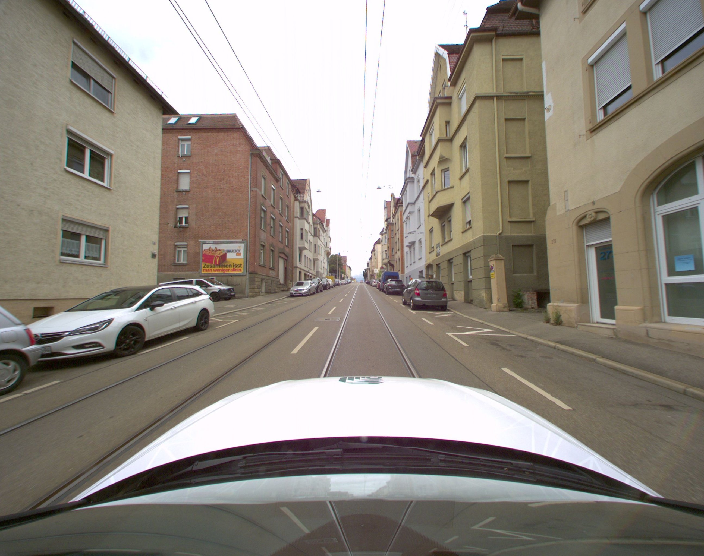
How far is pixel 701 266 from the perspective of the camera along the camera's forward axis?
4.88 m

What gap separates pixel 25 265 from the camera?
7009 millimetres

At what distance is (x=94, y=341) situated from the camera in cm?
501

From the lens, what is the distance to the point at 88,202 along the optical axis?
8668 millimetres

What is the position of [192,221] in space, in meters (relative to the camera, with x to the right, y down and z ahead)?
(-14.18, -4.70, 22.71)

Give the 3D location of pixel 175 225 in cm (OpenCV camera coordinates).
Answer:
(-1516, -419, 2207)

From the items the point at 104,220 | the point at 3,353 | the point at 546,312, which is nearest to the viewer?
the point at 3,353

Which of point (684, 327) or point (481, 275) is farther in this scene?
point (481, 275)

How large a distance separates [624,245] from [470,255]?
30.0 ft

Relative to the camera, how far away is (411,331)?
7.54m

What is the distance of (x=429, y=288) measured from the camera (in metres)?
12.9

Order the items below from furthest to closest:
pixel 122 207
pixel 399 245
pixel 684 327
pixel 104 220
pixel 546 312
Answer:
pixel 399 245
pixel 122 207
pixel 104 220
pixel 546 312
pixel 684 327

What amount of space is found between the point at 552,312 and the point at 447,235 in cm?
1088

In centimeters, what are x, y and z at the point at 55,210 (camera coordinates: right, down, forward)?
(-883, -191, 771)

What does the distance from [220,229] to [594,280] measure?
24170 mm

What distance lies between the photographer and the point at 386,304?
15.7 meters

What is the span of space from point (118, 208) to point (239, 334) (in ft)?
24.0

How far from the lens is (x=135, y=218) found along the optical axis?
10.5m

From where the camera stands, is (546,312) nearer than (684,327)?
No

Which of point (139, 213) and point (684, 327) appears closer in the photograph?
point (684, 327)

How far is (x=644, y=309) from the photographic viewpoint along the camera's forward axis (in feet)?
18.6

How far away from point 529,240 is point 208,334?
14.1 metres

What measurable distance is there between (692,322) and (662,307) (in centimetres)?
55
